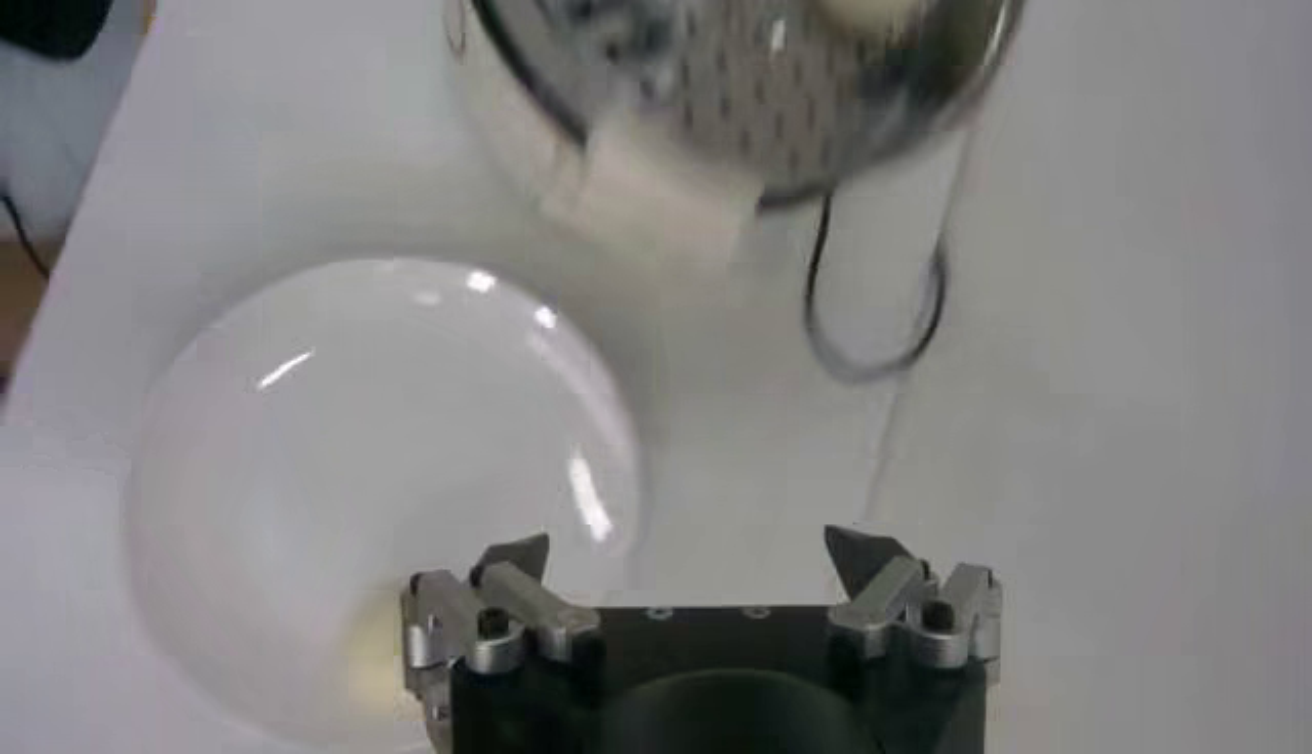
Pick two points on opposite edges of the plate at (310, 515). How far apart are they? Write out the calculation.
Actual size ~ 31.4 cm
Edges: (165, 649), (575, 326)
Size in the image = sqrt((575 - 165)**2 + (649 - 326)**2) = 522 px
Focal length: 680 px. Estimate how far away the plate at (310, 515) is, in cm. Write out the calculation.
Depth = focal length * actual size / size in the image = 680 * 31.4 / 522 = 40.9 cm
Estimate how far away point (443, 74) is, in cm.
45.4
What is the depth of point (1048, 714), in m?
0.649
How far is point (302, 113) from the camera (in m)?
0.426
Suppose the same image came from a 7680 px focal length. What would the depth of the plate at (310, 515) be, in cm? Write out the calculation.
Depth = focal length * actual size / size in the image = 7680 * 31.4 / 522 = 462.0 cm
